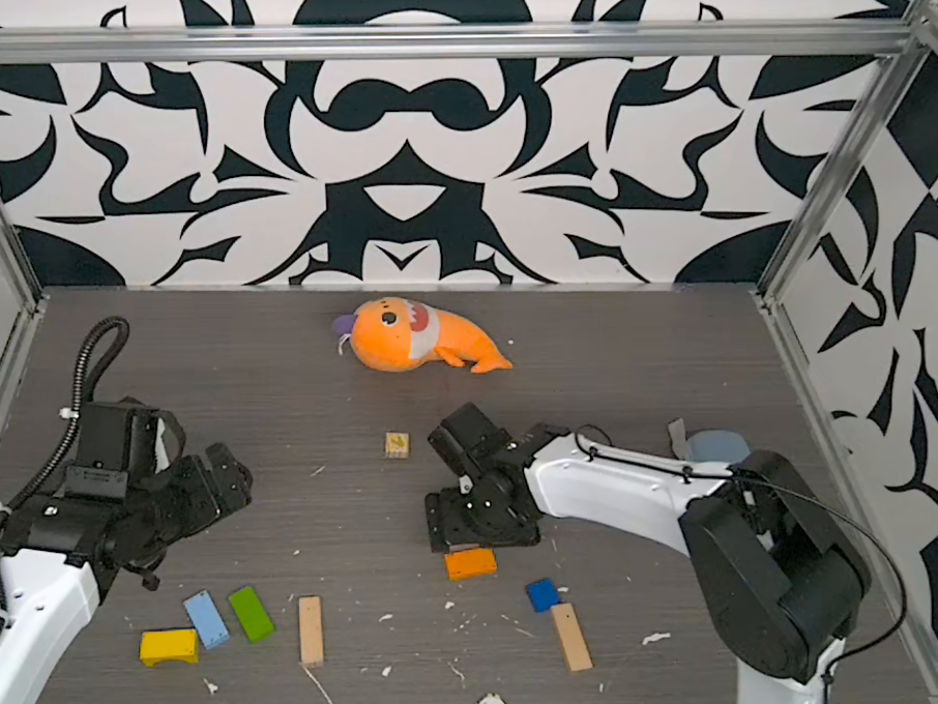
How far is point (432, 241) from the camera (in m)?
1.213
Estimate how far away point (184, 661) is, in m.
0.860
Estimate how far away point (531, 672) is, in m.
0.864
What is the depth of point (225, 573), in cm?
95.3
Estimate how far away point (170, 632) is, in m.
0.871
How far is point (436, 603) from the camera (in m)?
0.911
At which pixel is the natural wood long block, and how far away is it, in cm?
(572, 634), 87.7 cm
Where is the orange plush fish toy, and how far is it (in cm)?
(383, 334), 106.8 cm
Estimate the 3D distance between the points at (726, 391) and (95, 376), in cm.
86.8
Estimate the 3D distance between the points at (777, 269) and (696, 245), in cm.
13.4
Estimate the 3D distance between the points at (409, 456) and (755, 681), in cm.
52.8
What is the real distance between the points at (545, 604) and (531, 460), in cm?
29.6
